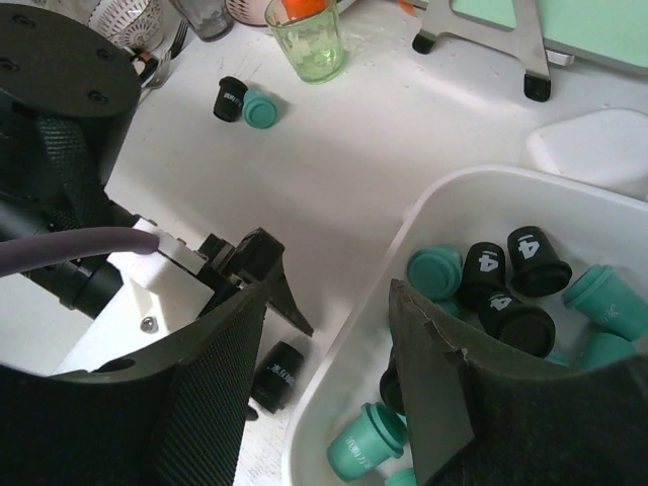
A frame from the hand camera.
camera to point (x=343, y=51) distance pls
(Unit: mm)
Measured from the camera, point (x=343, y=51) is 437mm away.
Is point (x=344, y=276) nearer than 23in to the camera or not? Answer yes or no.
yes
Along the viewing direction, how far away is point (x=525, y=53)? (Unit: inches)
The distance between the lens and point (x=525, y=53) is 13.0in.
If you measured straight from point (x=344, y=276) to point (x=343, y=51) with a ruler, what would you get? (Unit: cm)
Point (x=343, y=51) lies at a distance from point (x=344, y=276) of about 26.6cm.
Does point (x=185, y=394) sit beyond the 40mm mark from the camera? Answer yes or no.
yes
